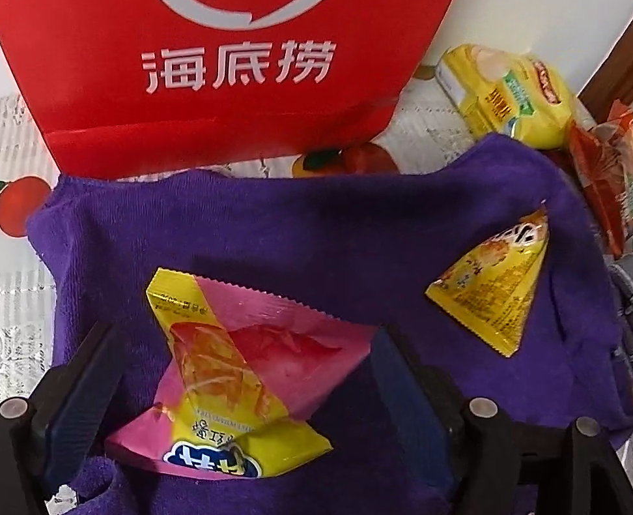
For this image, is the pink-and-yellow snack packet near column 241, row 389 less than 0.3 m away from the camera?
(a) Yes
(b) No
a
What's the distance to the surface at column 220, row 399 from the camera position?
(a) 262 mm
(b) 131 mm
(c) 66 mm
b
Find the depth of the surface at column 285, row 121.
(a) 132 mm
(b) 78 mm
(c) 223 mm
c
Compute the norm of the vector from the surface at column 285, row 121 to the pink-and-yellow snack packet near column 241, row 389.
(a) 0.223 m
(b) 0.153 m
b
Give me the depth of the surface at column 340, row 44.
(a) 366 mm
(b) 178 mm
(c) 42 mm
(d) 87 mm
b
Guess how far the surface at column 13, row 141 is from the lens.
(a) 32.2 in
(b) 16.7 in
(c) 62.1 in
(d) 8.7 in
d
